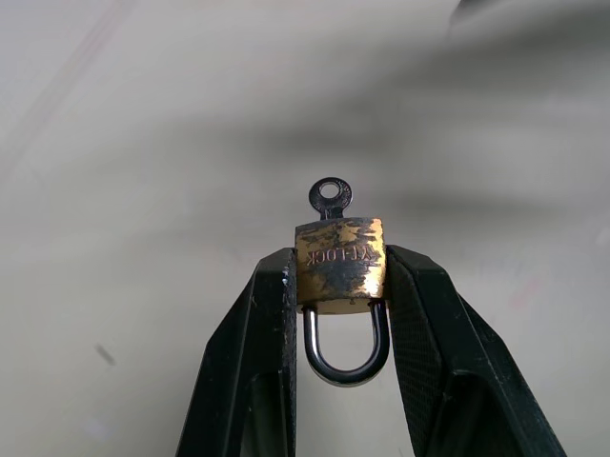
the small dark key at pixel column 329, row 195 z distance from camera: 0.105 m
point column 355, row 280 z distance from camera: 0.087 m
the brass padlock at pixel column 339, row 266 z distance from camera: 0.089 m
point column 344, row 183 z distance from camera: 0.103 m
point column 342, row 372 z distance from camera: 0.086 m
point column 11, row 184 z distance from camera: 0.182 m
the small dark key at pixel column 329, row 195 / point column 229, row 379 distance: 0.059 m
